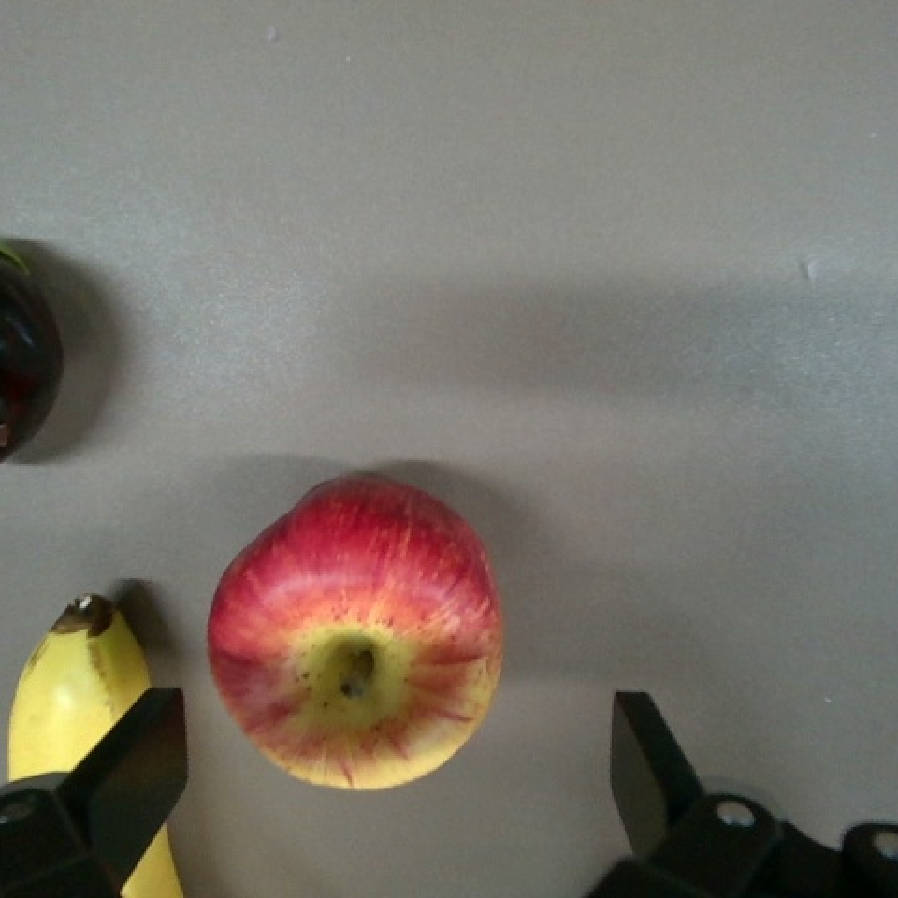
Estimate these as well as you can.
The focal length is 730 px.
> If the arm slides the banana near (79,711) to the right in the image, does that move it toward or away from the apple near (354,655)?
Toward
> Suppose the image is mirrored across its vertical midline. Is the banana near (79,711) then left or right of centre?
Right
